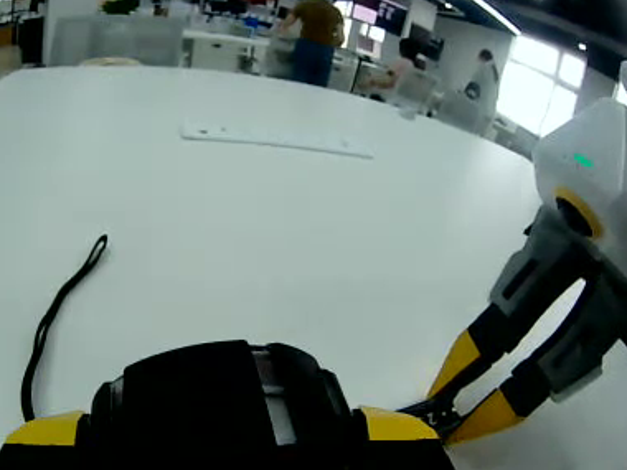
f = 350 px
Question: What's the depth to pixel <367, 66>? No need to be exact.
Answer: 329 centimetres

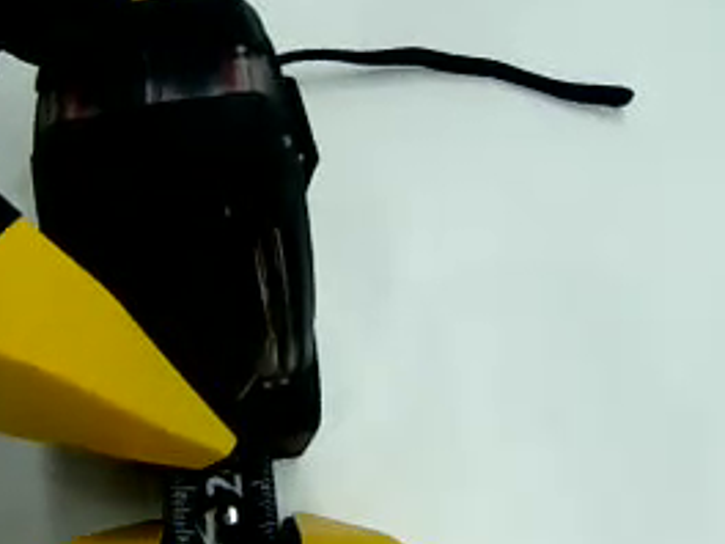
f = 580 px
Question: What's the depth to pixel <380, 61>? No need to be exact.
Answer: 20 centimetres

